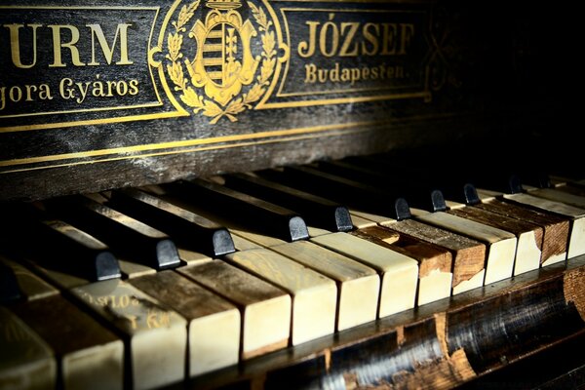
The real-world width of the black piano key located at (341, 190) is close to 1 cm.
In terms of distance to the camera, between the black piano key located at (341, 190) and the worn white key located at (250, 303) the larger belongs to the black piano key.
